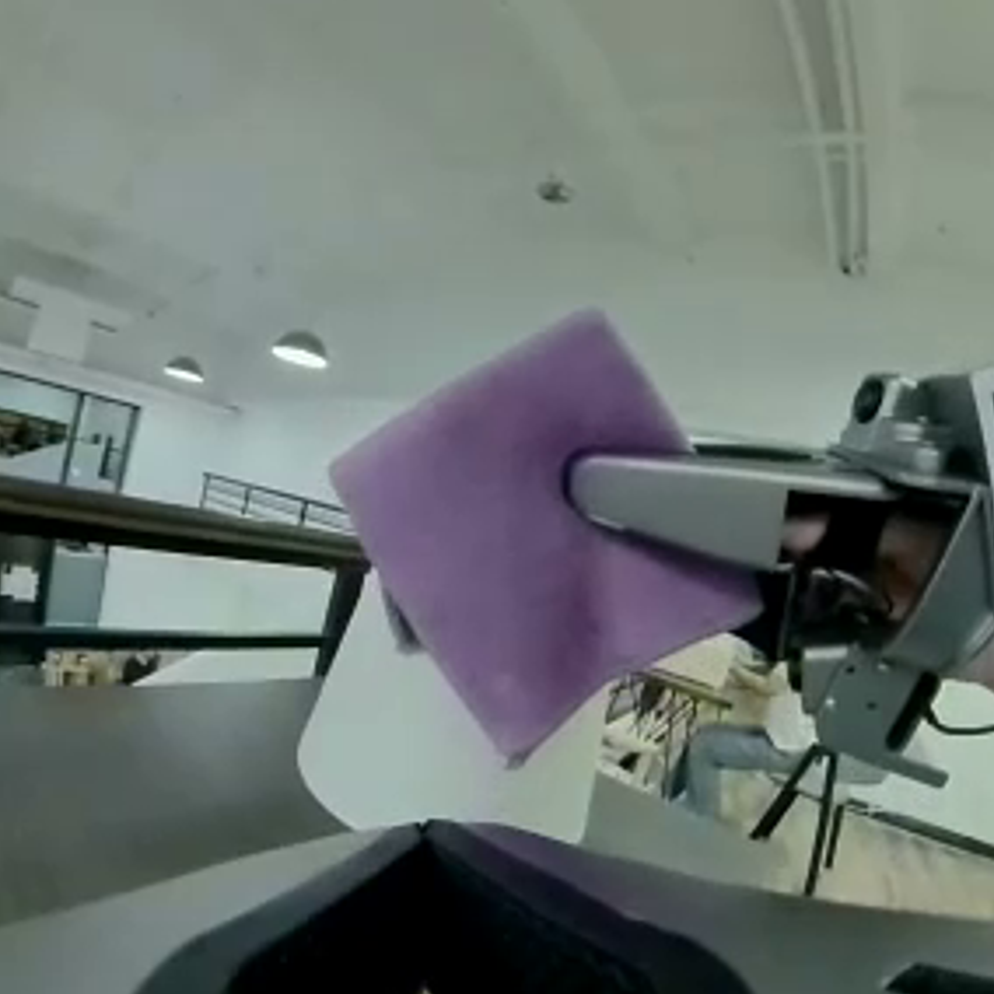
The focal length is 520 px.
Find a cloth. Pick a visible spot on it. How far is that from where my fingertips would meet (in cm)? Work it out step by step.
Where the fingertips would meet: at (469, 794), depth: about 11.0 cm
Cloth: at (530, 610), depth: about 19.7 cm
Forward = object depth - fingertip depth = 19.7 - 11.0 = 8.7 cm
Right of the fingertips: about 2.9 cm
Down from the fingertips: about -3.1 cm
Total distance = sqrt(forward^2 + right^2 + down^2) = sqrt(8.7^2 + 2.9^2 + (-3.1)^2) = 9.7 cm
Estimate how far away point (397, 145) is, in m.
2.99
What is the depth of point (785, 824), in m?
2.20
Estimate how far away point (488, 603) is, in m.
0.20
